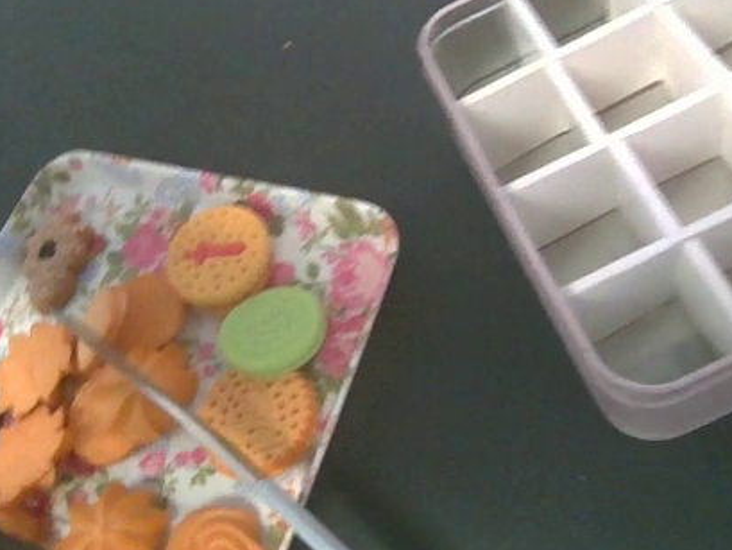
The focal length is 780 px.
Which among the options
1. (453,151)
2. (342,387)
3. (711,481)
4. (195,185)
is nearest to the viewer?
(711,481)

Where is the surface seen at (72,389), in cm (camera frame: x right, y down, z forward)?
(-12.8, 5.0, 35.7)

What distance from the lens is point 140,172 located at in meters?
0.399

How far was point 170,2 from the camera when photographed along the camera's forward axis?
18.40 inches

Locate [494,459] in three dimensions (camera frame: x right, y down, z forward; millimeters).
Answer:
(48, 67, 287)

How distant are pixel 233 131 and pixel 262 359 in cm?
14.0

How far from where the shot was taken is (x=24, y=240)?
41.0 cm

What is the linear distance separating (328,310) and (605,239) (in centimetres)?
12.0

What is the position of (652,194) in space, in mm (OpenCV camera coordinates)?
(97, -27, 253)

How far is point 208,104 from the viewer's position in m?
0.418

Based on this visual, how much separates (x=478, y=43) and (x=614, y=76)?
5.9 centimetres

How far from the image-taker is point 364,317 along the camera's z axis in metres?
0.329

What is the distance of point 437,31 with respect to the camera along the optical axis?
0.314 m

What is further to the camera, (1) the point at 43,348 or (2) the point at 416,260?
(1) the point at 43,348

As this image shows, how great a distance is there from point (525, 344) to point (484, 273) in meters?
0.036

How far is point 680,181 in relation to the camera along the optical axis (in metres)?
0.300

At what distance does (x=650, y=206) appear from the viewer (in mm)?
252

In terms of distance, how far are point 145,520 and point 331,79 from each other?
0.221 metres

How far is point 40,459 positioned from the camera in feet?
1.089

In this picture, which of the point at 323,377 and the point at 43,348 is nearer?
the point at 323,377

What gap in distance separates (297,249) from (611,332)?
145mm

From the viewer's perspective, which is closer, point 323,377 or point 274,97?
point 323,377

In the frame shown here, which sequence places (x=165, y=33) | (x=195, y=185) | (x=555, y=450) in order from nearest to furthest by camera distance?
(x=555, y=450)
(x=195, y=185)
(x=165, y=33)
